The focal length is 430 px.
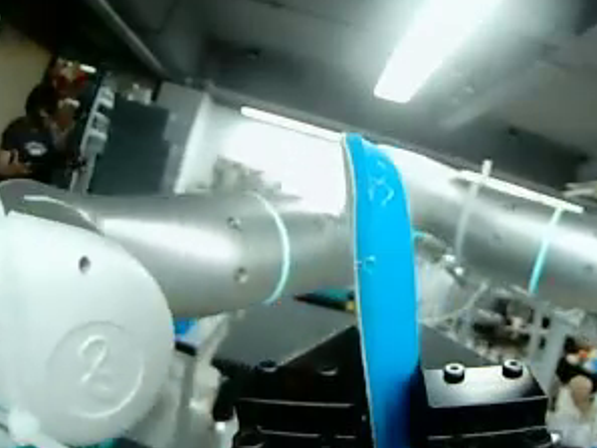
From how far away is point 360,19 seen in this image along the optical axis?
12.820 feet

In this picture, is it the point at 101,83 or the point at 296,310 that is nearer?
the point at 296,310

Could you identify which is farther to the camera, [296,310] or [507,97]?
[507,97]

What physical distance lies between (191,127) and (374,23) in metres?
3.440

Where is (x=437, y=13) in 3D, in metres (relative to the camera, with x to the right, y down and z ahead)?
(0.686, -1.101, 1.929)

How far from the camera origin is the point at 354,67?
5.193 metres

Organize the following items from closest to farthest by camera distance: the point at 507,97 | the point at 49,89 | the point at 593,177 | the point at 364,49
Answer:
the point at 49,89 < the point at 507,97 < the point at 364,49 < the point at 593,177

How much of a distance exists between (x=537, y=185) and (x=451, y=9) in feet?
15.743

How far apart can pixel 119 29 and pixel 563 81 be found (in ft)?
16.300

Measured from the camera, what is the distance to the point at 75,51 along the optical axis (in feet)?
15.376

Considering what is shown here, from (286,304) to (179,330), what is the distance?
92.1cm

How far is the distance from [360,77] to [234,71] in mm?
1912

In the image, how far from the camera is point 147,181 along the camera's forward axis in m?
1.755

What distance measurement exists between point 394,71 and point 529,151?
379.6cm

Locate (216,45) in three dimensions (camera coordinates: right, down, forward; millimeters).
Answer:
(-1344, -2622, 5948)

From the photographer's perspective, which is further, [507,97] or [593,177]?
[593,177]

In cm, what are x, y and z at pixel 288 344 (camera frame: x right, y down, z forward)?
(-5.2, 46.3, 159.9)

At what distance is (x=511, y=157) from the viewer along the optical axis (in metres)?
5.657

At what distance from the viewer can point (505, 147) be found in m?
5.644

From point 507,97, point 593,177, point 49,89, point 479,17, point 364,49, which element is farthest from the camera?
point 593,177

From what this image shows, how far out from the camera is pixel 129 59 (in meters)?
5.383

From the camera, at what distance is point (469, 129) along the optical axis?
569.5cm

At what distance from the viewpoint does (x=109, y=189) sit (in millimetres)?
1767
